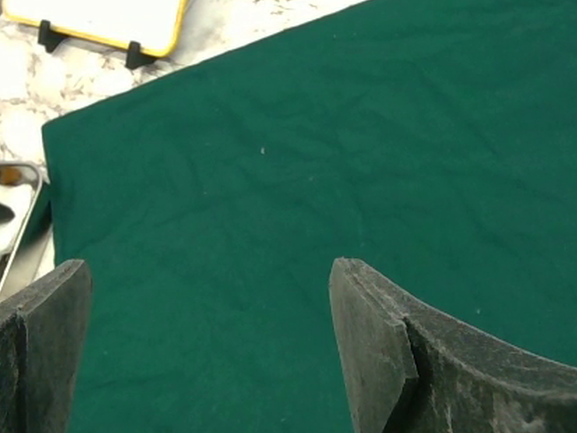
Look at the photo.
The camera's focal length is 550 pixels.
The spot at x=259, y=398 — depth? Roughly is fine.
around 0.43 meters
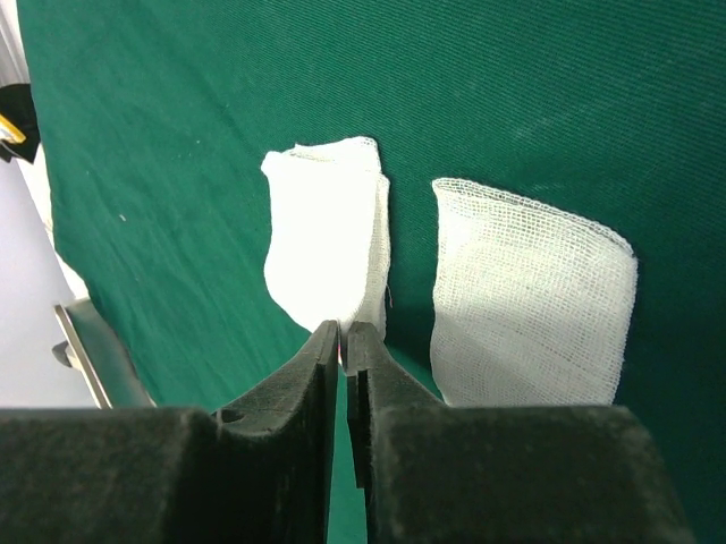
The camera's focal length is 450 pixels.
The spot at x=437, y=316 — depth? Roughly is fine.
around 0.13 meters
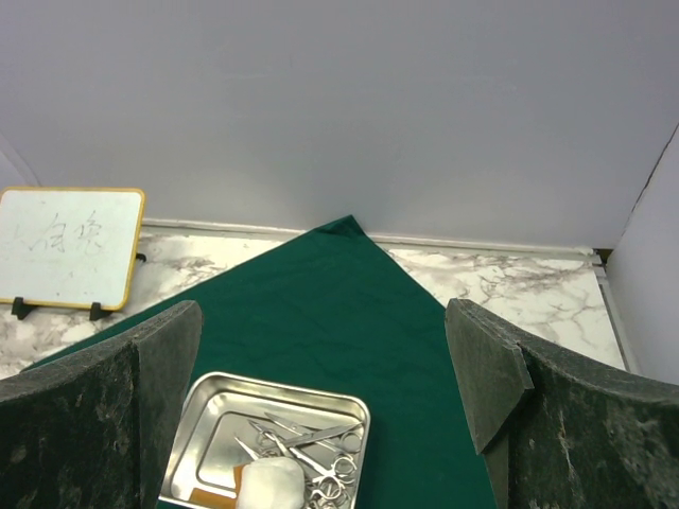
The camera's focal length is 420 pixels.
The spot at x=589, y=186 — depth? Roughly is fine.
around 0.66 meters
